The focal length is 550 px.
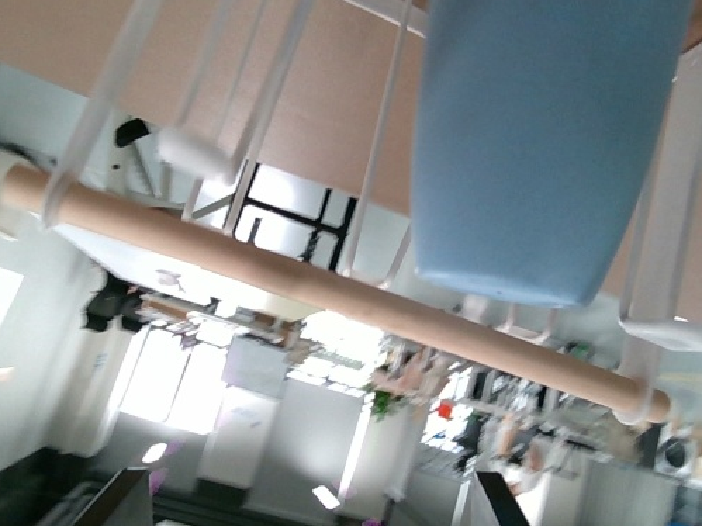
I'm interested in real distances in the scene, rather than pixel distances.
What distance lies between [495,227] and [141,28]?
139 mm

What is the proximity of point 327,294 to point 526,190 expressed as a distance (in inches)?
2.81

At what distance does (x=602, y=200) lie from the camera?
160mm

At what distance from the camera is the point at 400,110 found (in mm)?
390

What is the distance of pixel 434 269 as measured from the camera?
0.561 feet

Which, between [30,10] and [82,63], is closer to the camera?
[30,10]

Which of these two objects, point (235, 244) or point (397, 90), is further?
point (397, 90)

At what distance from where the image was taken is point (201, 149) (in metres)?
0.130

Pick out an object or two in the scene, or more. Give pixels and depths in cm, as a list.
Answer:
- light-blue cup [549,116]: 16.1 cm
- rack [284,66]: 21.3 cm

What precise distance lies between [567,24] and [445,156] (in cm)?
5.2

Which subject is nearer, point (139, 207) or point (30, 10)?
point (139, 207)

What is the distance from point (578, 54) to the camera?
0.162 meters

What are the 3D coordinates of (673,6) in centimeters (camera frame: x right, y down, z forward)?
(10.1, -8.0, 17.2)

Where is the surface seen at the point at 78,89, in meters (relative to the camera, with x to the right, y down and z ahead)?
(-0.263, -0.167, 0.524)

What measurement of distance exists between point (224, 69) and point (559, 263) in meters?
0.324

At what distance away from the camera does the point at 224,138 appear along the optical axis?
53.9 centimetres

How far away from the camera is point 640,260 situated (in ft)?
0.646

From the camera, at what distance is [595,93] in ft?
0.525
